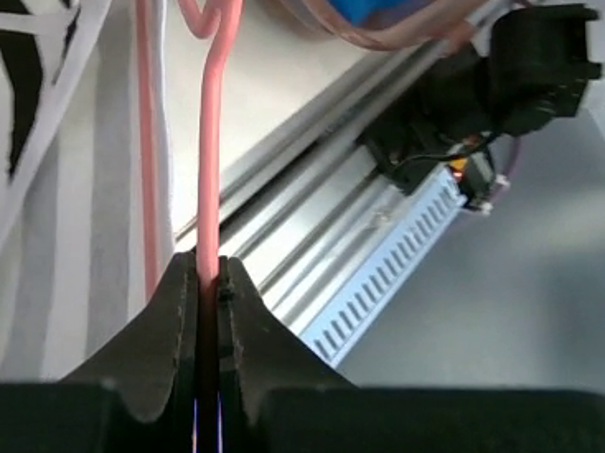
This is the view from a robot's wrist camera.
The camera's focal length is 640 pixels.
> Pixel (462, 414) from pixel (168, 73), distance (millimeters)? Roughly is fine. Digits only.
432
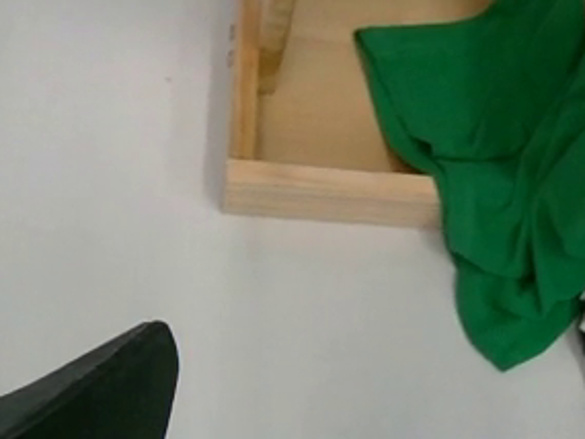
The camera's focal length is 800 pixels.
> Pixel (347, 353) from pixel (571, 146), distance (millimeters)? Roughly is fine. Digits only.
206
